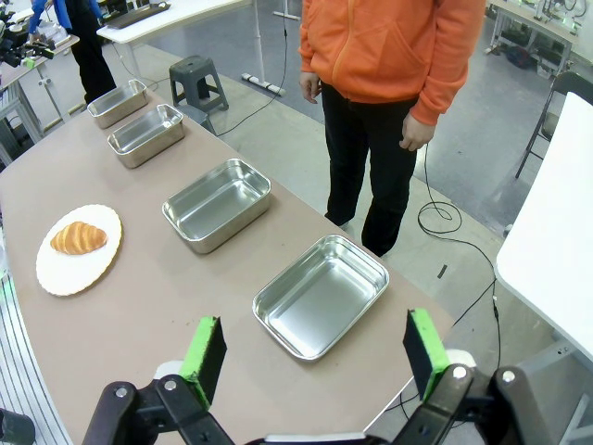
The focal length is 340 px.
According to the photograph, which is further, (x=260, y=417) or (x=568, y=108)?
(x=568, y=108)

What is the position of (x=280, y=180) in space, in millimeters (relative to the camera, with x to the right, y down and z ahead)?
(-98, -291, 1939)

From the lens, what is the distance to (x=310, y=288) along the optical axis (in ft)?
1.73

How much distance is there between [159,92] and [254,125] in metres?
1.14

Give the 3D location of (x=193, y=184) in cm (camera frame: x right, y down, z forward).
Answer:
(-19.5, -8.5, 60.3)

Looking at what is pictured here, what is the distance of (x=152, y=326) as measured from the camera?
0.49 meters

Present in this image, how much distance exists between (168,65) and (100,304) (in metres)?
3.32

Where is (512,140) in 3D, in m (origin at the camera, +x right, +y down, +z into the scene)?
(1.670, -0.693, 2.139)

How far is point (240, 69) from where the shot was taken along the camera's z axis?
9.294 ft

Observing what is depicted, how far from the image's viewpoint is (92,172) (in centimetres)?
72.6

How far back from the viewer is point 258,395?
0.43 metres

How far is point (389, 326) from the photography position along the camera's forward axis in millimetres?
481

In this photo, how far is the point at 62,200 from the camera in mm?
677

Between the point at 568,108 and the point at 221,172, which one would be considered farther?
the point at 568,108

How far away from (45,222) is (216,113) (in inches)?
77.17

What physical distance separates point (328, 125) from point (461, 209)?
1.06 m

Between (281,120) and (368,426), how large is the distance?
217.6cm

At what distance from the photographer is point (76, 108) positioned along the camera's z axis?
8.898 feet

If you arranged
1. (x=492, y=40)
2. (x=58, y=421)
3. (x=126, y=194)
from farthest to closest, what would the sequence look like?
(x=492, y=40), (x=126, y=194), (x=58, y=421)

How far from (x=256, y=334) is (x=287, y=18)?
4.19 metres

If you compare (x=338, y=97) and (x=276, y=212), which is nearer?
(x=276, y=212)

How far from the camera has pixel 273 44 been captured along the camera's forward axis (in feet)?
10.22

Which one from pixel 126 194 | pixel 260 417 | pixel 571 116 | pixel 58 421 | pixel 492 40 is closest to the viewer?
pixel 260 417
